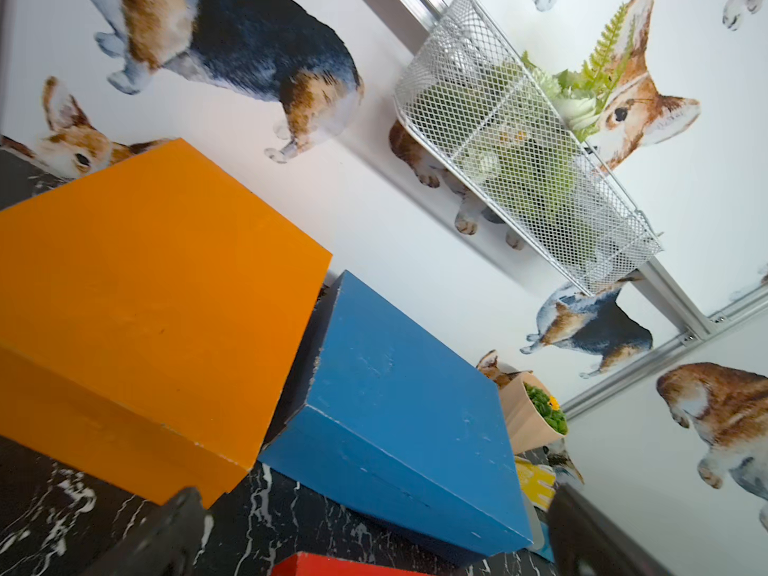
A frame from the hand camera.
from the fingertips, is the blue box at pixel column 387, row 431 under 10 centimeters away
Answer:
no
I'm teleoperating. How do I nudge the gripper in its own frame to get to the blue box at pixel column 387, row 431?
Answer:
0.9 centimeters to the right, 19.7 centimeters down, 22.0 centimeters forward
